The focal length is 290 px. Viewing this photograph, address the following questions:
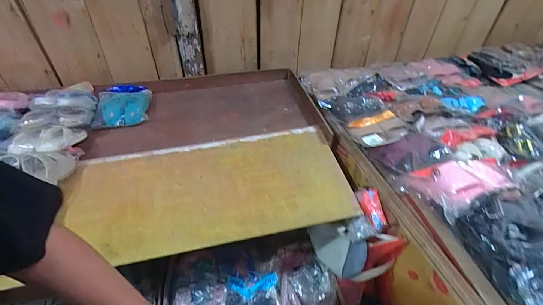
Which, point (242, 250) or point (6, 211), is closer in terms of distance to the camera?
point (6, 211)

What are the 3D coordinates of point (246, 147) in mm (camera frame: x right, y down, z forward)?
(-90, -18, 1020)

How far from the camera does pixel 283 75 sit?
1364mm

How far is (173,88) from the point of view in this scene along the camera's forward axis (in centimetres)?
129.5

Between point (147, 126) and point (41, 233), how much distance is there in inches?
31.96

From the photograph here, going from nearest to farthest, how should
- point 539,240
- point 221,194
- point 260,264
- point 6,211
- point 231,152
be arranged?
point 6,211
point 539,240
point 221,194
point 231,152
point 260,264

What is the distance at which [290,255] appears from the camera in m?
1.152

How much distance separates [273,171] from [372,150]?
336 millimetres

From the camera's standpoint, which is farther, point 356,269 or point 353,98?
point 353,98

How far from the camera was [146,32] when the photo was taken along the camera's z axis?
1.177 m

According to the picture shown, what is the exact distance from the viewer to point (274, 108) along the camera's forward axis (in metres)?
1.320

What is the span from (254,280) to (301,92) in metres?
0.790

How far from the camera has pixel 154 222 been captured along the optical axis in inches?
31.27

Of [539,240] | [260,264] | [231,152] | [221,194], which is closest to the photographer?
[539,240]

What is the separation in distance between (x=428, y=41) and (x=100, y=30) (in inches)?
71.72

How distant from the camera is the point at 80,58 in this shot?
1220 mm

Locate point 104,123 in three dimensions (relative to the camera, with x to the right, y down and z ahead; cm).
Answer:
(-62.3, -10.7, 107.1)

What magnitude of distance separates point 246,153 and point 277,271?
49.0 cm

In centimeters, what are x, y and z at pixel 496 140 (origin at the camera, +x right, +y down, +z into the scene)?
(74.8, -4.0, 95.4)

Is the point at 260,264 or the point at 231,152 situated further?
the point at 260,264

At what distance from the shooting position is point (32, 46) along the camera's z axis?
3.615 ft

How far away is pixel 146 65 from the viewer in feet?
4.140

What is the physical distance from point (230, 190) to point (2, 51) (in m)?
1.056
